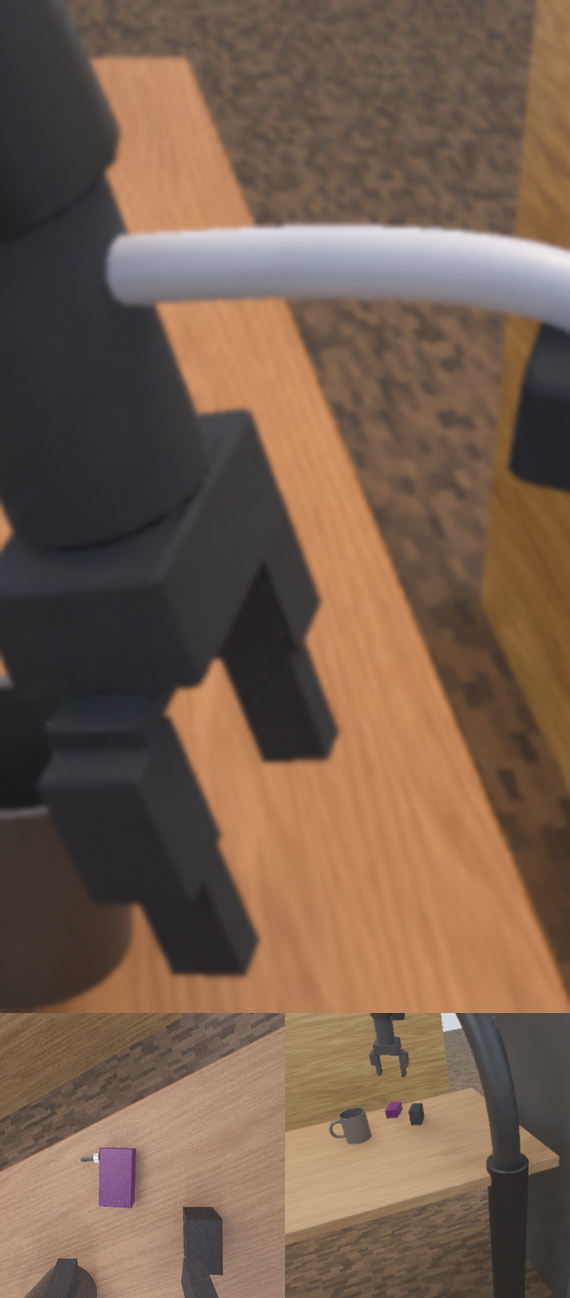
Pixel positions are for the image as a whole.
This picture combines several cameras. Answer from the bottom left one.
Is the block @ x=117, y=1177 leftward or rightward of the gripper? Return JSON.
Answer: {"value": "left"}
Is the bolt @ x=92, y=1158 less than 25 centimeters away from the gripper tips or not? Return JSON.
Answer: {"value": true}
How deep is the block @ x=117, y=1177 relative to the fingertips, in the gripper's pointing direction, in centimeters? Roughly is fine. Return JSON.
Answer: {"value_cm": 12}
